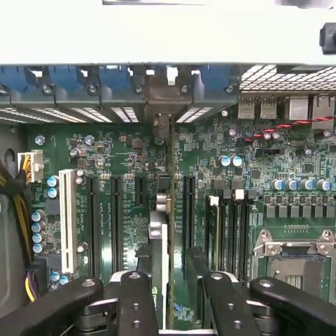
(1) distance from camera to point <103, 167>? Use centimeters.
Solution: 23.2 centimeters
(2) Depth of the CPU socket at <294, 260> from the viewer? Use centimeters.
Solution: 24.7 centimeters
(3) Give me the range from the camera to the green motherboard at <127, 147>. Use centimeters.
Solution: 23.3 centimeters
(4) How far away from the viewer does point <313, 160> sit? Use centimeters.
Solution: 24.4 centimeters
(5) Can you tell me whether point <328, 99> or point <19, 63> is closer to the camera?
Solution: Point <19, 63>
